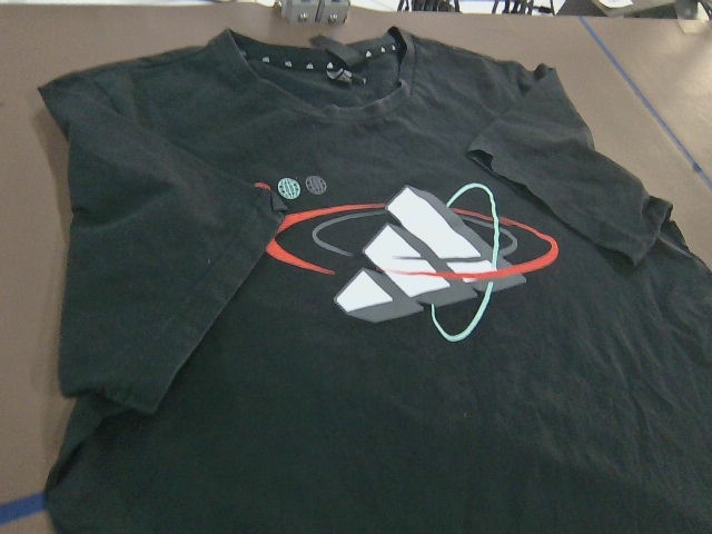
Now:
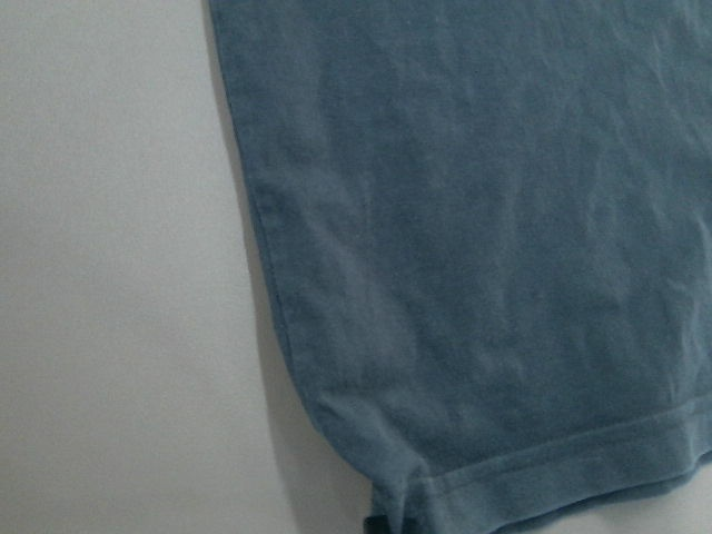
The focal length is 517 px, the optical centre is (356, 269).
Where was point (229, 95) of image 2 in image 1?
out of view
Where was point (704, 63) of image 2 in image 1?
out of view
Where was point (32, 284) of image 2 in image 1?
out of view
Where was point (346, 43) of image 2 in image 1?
out of view
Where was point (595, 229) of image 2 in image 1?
out of view
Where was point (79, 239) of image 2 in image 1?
out of view
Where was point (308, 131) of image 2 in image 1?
out of view
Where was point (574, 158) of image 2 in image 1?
out of view
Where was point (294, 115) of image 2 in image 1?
out of view
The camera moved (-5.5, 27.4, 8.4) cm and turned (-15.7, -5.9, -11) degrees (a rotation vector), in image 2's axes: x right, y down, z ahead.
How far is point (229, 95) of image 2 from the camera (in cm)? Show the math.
In image 1: out of view, so can't triangulate
Estimated depth ≈ 18.1 cm
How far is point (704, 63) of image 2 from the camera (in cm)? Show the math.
In image 1: out of view, so can't triangulate
Estimated depth ≈ 24.9 cm
